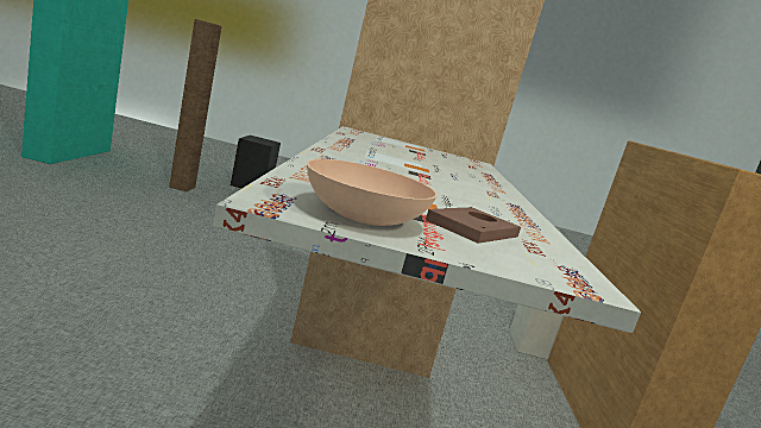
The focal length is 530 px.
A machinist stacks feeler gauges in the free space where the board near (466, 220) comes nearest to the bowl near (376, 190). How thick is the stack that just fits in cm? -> 3 cm
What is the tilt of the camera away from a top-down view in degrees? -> 76°
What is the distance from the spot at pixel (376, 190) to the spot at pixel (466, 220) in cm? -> 14 cm
